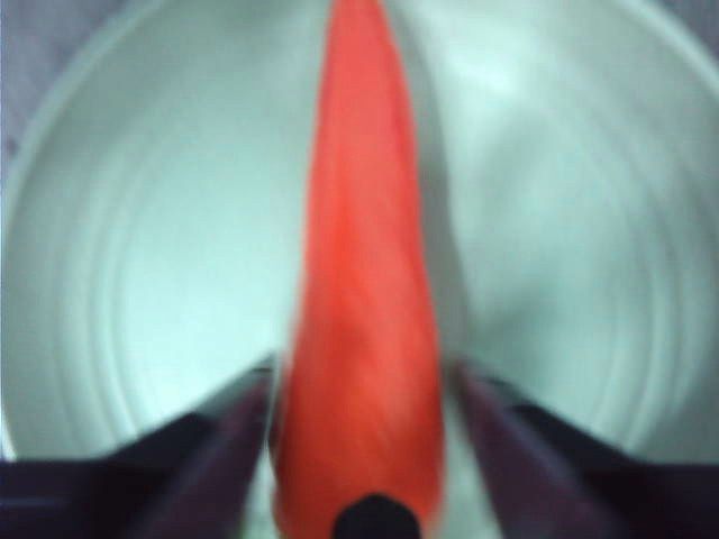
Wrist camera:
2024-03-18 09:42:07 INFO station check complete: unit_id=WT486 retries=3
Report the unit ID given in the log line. The unit ID is WT486.
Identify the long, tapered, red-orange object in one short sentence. It looks like a carrot, possibly a toy one.
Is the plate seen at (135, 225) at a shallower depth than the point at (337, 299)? Nope.
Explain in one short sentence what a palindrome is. A palindrome is a word or phrase that reads the same forwards and backwards.
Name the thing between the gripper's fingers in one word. Carrot
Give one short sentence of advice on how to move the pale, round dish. Keep it level and lift it by the rim so nothing on it slides off.
